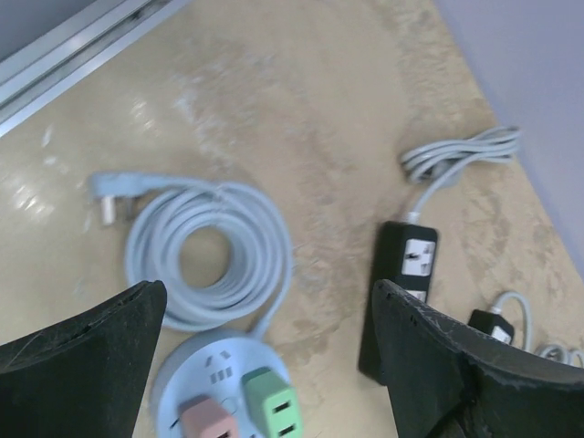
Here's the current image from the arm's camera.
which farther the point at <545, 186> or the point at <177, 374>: the point at <545, 186>
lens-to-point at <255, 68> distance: 14 inches
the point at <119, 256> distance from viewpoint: 11 inches
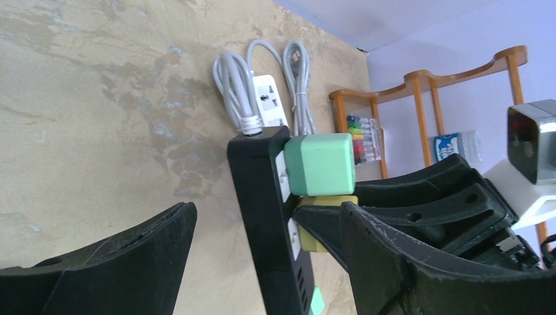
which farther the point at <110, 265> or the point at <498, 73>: the point at <498, 73>
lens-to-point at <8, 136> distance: 9 inches
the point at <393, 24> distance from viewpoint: 25 inches
